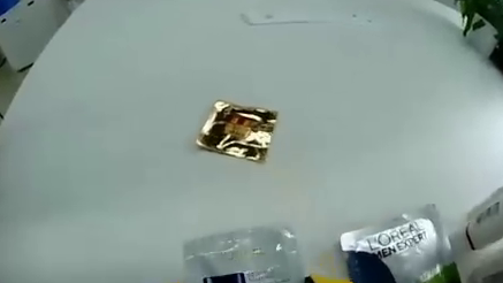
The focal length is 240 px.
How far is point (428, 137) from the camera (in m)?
0.225
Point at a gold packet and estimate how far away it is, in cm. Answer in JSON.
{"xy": [237, 130], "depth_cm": 22.7}
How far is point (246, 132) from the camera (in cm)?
22.6
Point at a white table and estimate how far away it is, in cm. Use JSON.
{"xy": [97, 123], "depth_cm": 23.9}
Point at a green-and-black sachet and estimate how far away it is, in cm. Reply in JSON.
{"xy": [408, 273], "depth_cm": 14.9}
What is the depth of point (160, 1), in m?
0.438
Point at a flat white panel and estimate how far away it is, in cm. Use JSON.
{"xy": [304, 17], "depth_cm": 37.1}
